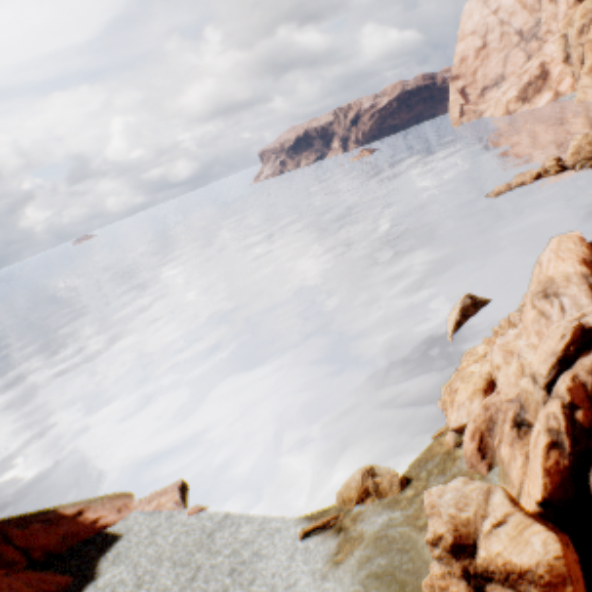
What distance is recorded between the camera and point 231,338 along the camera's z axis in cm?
4857

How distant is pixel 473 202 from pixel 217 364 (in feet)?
95.6

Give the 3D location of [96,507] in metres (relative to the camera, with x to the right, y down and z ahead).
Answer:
(-8.24, 8.58, 29.56)

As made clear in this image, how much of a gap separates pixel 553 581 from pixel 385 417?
14.5 meters

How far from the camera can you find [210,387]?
40.3 metres

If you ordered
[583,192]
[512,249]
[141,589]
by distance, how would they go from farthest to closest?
[583,192]
[512,249]
[141,589]

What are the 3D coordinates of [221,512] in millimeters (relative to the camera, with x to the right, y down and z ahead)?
(-2641, 7977, 26151)

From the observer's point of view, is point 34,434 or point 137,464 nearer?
point 137,464

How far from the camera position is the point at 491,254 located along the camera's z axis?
1611 inches

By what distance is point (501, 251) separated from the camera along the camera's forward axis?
40817 millimetres

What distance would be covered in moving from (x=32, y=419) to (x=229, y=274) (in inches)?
1146

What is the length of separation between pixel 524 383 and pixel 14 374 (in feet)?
213

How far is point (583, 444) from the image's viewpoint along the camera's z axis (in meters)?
14.8

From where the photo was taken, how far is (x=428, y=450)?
23.5 m

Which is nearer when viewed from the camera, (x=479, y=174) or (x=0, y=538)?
(x=0, y=538)

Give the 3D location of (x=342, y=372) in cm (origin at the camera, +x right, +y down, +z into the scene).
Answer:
(262, 367, 3360)

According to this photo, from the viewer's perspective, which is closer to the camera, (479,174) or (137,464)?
(137,464)

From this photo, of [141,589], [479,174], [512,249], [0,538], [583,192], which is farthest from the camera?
[479,174]

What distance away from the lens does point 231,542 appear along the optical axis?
23000mm

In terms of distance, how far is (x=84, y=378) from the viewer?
2223 inches

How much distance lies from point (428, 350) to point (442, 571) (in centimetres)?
1790

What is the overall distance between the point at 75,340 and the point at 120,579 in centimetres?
5650

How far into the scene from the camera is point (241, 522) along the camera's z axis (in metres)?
24.6
